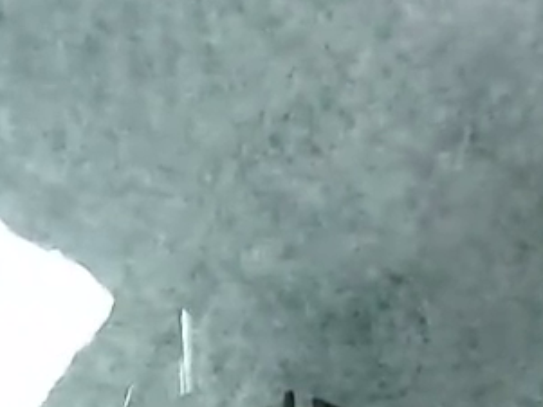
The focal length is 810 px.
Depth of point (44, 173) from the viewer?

approx. 5.5 inches

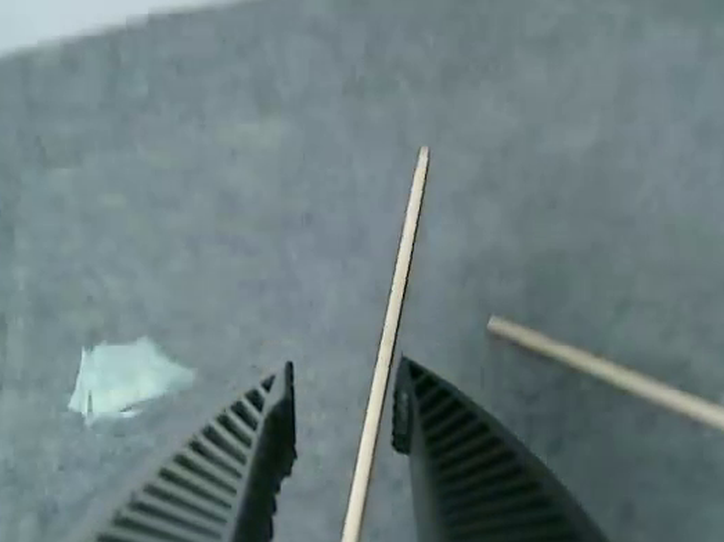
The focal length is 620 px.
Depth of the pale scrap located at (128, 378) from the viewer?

approx. 11.2 inches

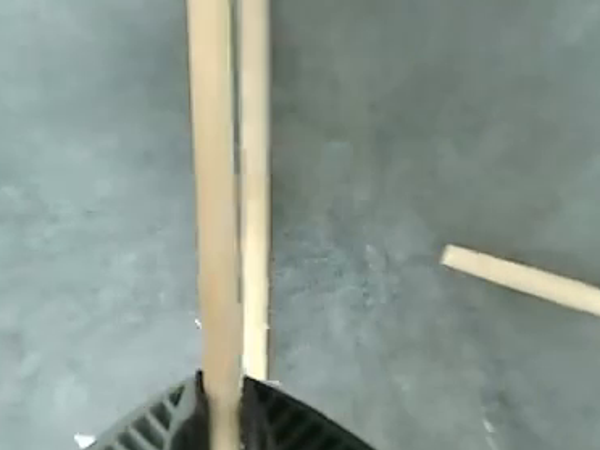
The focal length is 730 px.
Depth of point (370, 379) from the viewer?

approx. 6.8 inches

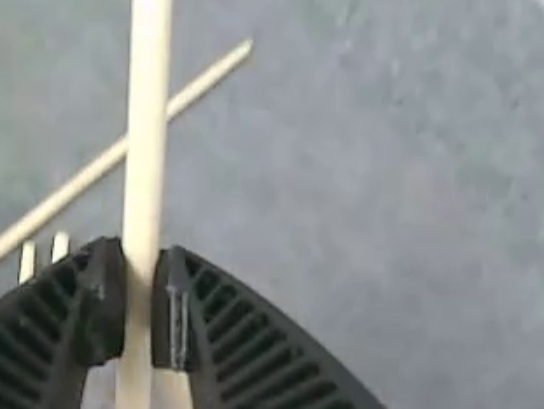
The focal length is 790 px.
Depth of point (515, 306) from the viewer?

approx. 14.1 inches

